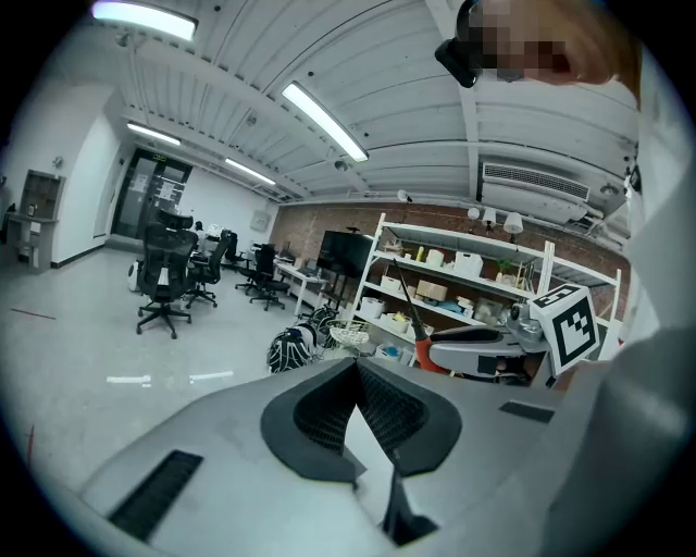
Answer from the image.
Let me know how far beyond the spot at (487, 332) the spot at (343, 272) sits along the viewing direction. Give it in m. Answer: 2.40 m.
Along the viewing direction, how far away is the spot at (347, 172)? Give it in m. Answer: 2.56 m.
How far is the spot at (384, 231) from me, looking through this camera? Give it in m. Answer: 2.61 m.
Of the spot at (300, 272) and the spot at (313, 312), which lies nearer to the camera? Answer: The spot at (313, 312).
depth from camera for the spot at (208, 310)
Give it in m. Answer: 1.80 m.
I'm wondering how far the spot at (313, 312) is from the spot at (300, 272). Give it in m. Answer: 1.10 m.
